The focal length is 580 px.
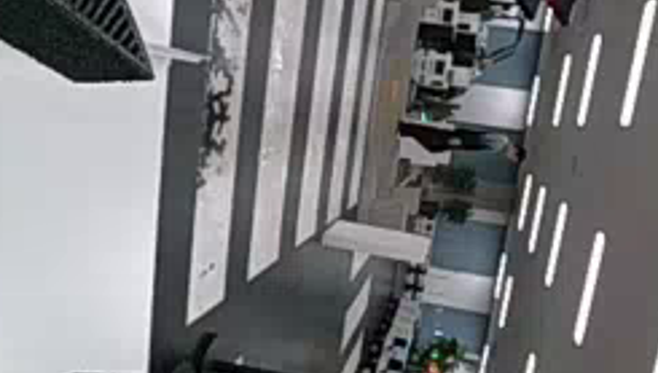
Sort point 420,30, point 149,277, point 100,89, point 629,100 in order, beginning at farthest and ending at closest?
point 420,30 → point 629,100 → point 149,277 → point 100,89

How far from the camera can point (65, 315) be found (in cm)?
51.8

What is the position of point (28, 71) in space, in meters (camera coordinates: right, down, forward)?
(-0.218, -0.083, 0.440)

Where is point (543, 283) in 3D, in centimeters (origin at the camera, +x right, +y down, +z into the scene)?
(325.1, 146.6, 856.5)

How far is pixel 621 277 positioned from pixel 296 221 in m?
3.104

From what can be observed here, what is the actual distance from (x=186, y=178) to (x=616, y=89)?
571.5 cm

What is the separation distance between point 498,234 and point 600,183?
6.764 meters

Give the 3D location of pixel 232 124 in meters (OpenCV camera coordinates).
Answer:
(-0.442, -0.281, 2.748)

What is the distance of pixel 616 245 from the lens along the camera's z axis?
548.6cm

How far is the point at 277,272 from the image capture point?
12.719 ft

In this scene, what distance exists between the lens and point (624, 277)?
505.7 cm

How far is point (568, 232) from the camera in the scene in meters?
7.801

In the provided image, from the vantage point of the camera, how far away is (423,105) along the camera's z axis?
31.895 ft

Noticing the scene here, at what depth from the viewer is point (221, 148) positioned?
105.30 inches

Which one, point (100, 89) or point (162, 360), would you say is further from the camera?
point (162, 360)

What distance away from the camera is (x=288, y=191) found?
3.826 metres

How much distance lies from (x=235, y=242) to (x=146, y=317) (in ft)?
7.802

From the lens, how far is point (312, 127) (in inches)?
164.57

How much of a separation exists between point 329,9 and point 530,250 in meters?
7.644

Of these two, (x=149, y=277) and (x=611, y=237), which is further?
(x=611, y=237)

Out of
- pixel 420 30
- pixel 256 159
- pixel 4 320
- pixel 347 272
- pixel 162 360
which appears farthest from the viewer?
pixel 420 30

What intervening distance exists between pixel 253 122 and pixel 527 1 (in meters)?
4.206
